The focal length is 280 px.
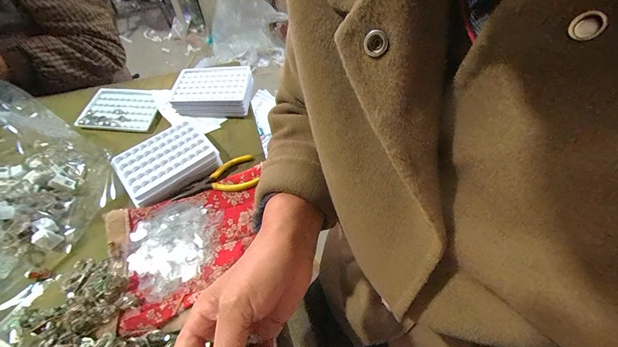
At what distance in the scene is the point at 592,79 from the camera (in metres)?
0.101

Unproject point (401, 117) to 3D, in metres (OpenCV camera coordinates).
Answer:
(0.045, -0.027, 0.134)

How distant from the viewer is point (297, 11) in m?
0.186

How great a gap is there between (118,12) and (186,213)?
6.596ft

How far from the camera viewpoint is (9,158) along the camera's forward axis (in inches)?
17.89

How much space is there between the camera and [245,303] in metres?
0.188

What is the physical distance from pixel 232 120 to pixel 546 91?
436 mm

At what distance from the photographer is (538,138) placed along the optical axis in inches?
4.56

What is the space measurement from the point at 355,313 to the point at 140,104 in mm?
487

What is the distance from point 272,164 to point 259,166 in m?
0.142

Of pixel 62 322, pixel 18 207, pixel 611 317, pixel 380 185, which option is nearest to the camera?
pixel 611 317

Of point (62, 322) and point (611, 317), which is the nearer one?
point (611, 317)

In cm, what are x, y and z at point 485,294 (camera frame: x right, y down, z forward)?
(12.3, 8.5, 19.4)

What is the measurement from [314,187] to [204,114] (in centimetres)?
30.9

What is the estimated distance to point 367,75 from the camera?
0.132 m

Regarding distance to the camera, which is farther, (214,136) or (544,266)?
(214,136)

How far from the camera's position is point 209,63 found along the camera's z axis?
1685 millimetres

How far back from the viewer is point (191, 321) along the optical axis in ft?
0.680

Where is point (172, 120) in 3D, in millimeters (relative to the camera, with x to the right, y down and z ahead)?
(-235, -91, 479)

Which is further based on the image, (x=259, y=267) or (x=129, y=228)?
(x=129, y=228)

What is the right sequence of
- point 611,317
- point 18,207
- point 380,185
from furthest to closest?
point 18,207
point 380,185
point 611,317

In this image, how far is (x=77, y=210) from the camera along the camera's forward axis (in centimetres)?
38.8

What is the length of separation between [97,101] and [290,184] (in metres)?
0.455
